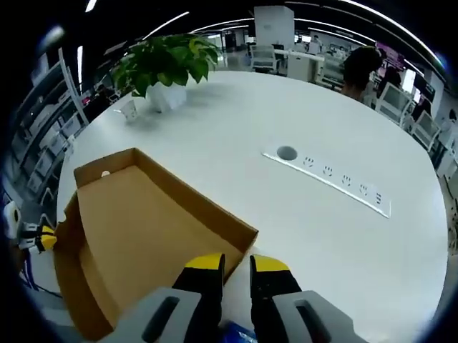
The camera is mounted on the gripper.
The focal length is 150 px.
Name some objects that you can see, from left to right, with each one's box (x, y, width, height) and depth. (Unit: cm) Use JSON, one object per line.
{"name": "white paper cup", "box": [114, 100, 24, 22], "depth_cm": 45.2}
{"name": "white office chair", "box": [250, 45, 29, 28], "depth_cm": 211.7}
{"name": "white power strip", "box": [263, 146, 128, 72], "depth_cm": 21.1}

